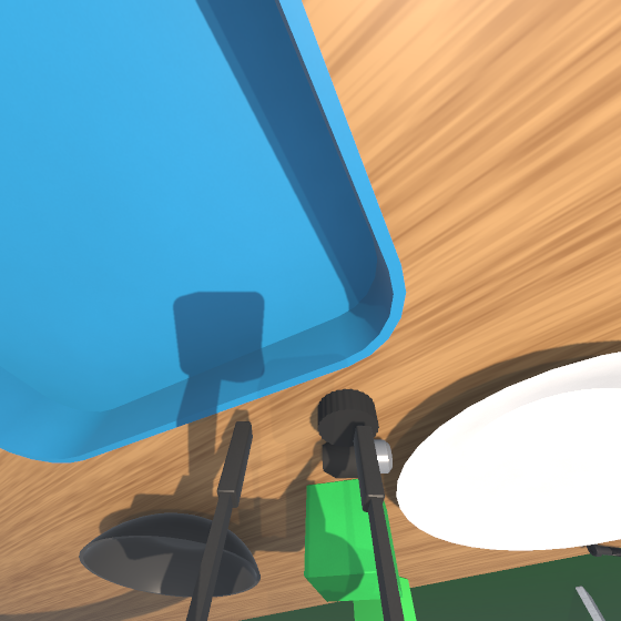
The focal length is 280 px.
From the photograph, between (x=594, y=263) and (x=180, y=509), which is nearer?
(x=594, y=263)

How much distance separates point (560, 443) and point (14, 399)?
293 millimetres

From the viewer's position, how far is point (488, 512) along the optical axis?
19.9cm

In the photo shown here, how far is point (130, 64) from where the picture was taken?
0.077 metres

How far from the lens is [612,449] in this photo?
0.541ft

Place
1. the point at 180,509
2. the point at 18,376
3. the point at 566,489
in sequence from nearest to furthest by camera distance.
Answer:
1. the point at 18,376
2. the point at 566,489
3. the point at 180,509

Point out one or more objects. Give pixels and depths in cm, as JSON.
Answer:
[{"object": "bowl", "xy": [168, 557], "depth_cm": 26.4}, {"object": "plug", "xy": [345, 459], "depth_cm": 15.4}, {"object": "bolt", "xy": [603, 550], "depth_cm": 23.9}, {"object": "plate", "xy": [525, 465], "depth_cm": 17.6}, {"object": "cap", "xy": [345, 416], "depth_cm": 14.0}, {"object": "cube", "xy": [340, 543], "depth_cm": 16.8}]

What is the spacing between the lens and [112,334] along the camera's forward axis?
0.128 metres

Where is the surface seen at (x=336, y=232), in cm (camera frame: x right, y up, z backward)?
(0.9, 2.8, -10.1)

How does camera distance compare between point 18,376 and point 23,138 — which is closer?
point 23,138

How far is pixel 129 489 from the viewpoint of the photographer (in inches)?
8.34

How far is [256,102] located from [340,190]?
0.034 m

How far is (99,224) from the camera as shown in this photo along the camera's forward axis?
101 mm

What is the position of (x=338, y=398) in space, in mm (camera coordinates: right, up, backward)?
(14, -45, -144)

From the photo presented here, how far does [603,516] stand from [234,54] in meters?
0.322

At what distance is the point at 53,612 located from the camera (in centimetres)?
42.0

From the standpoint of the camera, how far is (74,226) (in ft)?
0.333

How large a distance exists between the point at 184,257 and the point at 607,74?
0.140 meters
